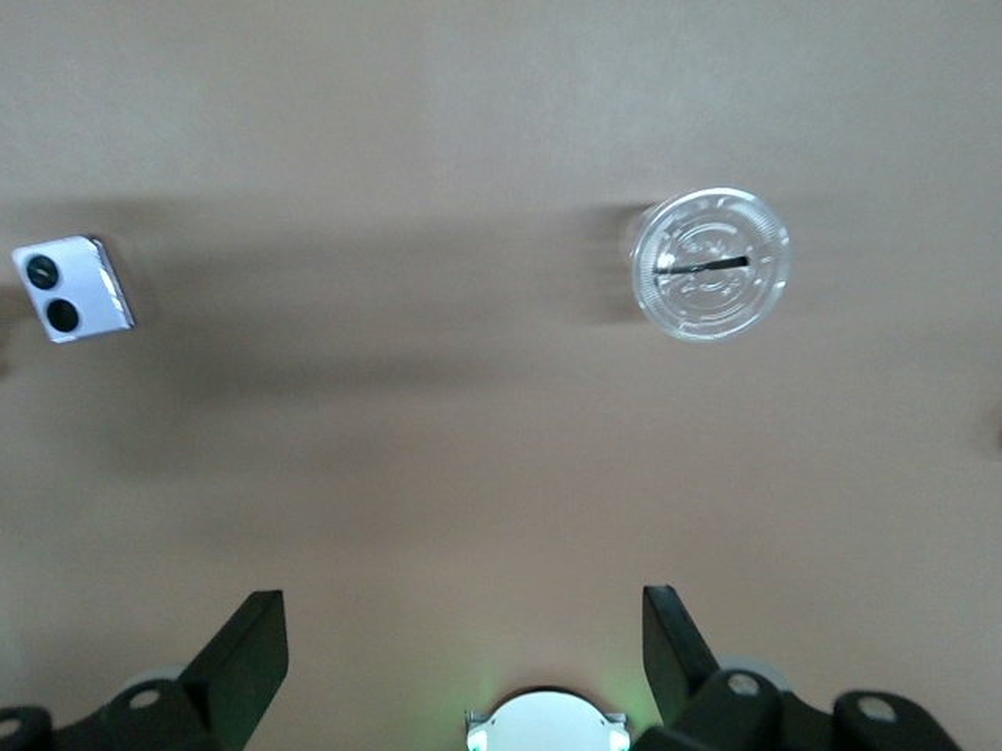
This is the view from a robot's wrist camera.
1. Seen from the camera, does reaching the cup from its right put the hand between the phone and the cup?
No.
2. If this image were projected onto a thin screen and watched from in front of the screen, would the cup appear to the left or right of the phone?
Right.
